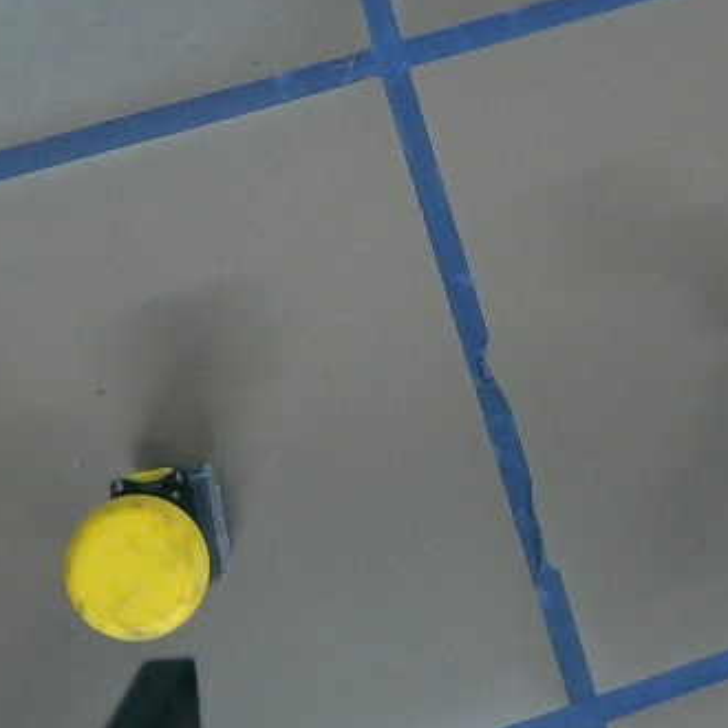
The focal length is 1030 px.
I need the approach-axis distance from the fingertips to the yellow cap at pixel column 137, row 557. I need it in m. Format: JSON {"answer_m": 0.115}
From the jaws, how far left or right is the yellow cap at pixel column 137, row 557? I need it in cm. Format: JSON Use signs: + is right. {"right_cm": -9.1}
